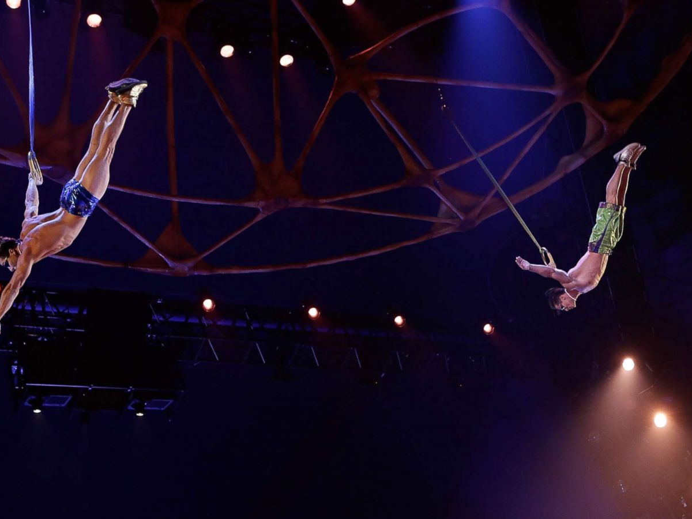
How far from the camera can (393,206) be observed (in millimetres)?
14046

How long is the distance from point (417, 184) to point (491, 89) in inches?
166

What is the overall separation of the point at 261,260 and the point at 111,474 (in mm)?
4143

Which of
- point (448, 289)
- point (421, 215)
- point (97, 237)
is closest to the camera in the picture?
point (421, 215)

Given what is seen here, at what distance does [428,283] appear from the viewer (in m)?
14.5

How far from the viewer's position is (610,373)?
13.5 m

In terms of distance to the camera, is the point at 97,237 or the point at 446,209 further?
the point at 97,237

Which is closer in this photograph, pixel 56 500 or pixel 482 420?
pixel 56 500

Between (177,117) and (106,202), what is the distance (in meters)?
1.73

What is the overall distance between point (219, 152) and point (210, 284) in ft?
7.25

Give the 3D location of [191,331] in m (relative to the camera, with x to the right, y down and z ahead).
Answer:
(-2.29, 1.06, 11.86)

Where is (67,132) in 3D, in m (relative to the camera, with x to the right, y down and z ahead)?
(-2.93, -1.33, 8.45)

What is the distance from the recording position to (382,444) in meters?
14.0

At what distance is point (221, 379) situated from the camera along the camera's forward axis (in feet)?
43.5

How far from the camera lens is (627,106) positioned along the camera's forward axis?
937 centimetres

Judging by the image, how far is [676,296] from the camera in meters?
13.5

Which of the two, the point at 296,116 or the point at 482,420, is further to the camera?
the point at 482,420

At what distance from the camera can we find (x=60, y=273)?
12.4 meters

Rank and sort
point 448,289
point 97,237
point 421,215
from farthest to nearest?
point 448,289 → point 97,237 → point 421,215

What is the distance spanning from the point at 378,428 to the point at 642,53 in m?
7.62

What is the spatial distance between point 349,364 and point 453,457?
2.94 metres

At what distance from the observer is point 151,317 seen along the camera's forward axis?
37.1 ft

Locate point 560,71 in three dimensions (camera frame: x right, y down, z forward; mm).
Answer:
(2454, -2151, 9107)
